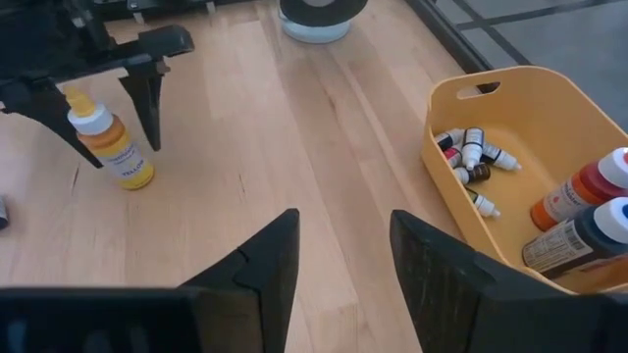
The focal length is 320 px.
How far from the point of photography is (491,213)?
0.30m

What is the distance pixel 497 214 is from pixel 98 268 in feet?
1.19

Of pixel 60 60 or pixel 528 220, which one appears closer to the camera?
pixel 60 60

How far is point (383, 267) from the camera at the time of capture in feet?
0.92

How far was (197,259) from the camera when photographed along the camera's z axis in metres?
0.28

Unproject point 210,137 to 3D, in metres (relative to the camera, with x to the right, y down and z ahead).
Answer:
(-0.116, -0.043, 0.358)

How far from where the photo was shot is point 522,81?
12.71 inches

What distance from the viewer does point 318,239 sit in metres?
0.29

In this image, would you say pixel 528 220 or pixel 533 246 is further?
pixel 528 220

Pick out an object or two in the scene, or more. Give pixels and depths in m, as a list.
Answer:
- upright orange food coloring bottle [111,144]: 0.268 m

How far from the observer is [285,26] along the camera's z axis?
18.06 inches

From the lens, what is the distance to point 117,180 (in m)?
0.33

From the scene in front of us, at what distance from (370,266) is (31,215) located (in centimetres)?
32.4

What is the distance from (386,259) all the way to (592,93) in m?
2.02

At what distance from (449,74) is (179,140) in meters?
0.35

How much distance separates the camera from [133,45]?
24.7 cm

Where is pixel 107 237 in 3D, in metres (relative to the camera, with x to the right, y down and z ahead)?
(-0.191, 0.057, 0.293)

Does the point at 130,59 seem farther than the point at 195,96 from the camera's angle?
No
